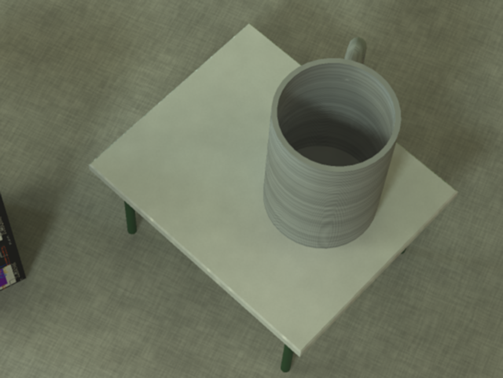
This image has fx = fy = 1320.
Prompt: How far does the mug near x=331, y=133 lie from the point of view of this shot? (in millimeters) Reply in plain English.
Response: In camera coordinates, the mug near x=331, y=133 has a depth of 779 millimeters.

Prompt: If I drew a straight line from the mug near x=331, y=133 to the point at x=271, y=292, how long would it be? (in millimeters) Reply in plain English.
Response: Between the mug near x=331, y=133 and the point at x=271, y=292, the distance is 101 millimeters.

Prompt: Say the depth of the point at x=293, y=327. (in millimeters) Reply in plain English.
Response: The point at x=293, y=327 lies at roughly 746 millimeters from the camera.

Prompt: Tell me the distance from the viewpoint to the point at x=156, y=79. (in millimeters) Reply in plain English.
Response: The point at x=156, y=79 lies at roughly 920 millimeters from the camera.

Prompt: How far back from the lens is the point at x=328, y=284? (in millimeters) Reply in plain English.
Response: From the viewpoint of this photo, the point at x=328, y=284 is 759 millimeters away.

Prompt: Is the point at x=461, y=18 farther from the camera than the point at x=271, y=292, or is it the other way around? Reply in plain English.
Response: Of the two, the point at x=461, y=18 and the point at x=271, y=292, the farther is the point at x=461, y=18.

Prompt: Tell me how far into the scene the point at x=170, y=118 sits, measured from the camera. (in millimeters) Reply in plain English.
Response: The estimated depth of the point at x=170, y=118 from the camera is 803 millimeters.

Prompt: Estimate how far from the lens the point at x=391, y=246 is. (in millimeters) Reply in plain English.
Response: The point at x=391, y=246 is at a depth of 771 millimeters.

